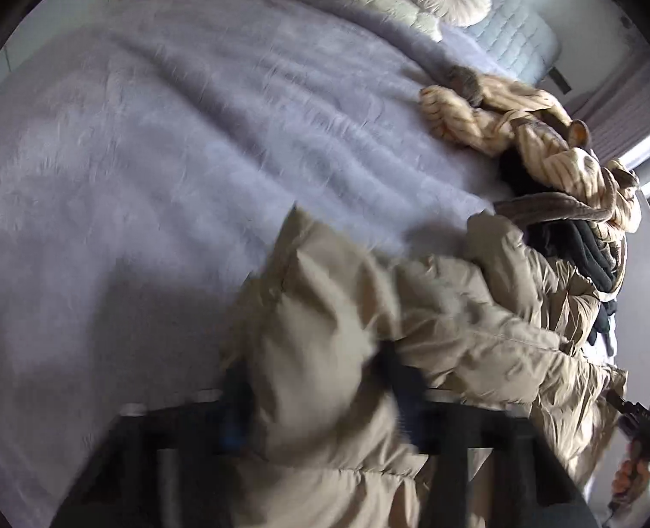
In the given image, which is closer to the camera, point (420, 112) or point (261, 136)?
point (261, 136)

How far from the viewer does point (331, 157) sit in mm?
230

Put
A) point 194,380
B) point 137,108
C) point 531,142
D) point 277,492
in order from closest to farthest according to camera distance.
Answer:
point 277,492 → point 194,380 → point 137,108 → point 531,142

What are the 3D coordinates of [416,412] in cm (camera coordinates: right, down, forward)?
(2.8, 4.5, 6.8)

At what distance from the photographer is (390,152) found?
265 millimetres

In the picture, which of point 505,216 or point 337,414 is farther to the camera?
point 505,216

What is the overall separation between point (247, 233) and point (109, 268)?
10.4 cm

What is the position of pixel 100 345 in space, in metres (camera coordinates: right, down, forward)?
(-0.143, 0.050, 0.118)

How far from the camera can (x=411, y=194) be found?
9.81 inches

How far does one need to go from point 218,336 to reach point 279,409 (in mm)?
87

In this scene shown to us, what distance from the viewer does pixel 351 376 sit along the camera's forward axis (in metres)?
0.091

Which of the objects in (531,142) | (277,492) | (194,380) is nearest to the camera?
(277,492)

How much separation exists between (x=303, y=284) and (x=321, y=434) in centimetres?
5.6

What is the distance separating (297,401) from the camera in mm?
81

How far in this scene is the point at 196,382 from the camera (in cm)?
13.4

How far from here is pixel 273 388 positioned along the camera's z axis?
8.2 centimetres

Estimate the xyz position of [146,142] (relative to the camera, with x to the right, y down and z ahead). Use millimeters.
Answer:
(-156, -109, 178)

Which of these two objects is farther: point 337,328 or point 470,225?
point 470,225

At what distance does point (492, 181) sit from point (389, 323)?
33.6 centimetres

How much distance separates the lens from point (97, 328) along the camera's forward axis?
12.1 cm

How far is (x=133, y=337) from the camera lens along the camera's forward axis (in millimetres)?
130

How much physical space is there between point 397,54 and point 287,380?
25.17 inches

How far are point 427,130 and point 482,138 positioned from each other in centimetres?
8.3
